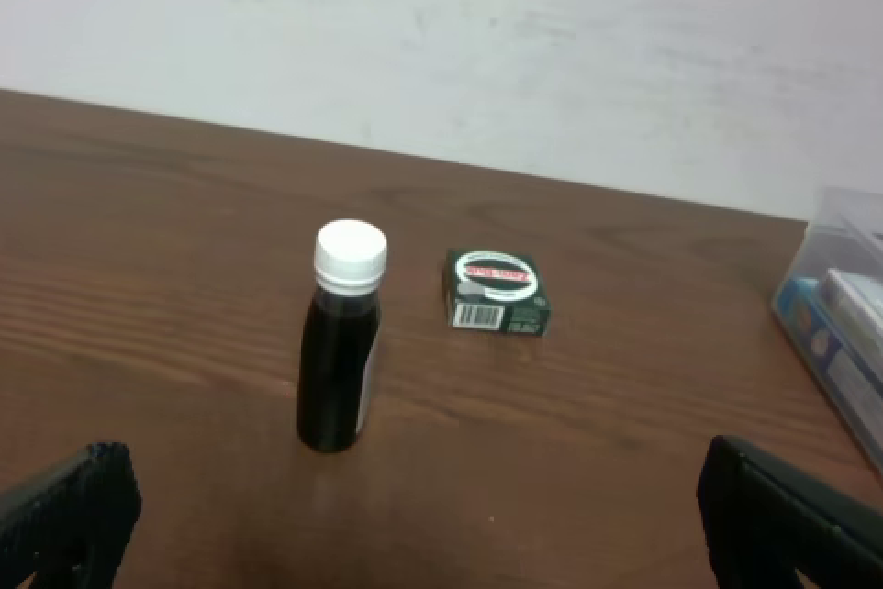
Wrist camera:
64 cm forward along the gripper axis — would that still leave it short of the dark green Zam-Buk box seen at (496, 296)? No
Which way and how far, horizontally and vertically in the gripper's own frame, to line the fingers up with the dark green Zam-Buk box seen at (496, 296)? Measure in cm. You'd move 5.8 cm to the right and 11.7 cm down.
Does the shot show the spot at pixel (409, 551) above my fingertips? No.
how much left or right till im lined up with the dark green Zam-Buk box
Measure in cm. 5.8 cm to the right, approximately.
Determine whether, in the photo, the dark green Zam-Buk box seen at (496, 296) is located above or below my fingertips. In the photo, the dark green Zam-Buk box seen at (496, 296) is above the fingertips.
